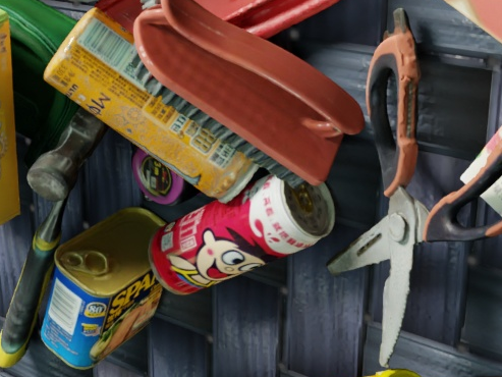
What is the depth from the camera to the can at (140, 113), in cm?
60.7
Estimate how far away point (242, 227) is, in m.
0.611
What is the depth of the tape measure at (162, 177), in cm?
66.7
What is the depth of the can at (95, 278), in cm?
69.9
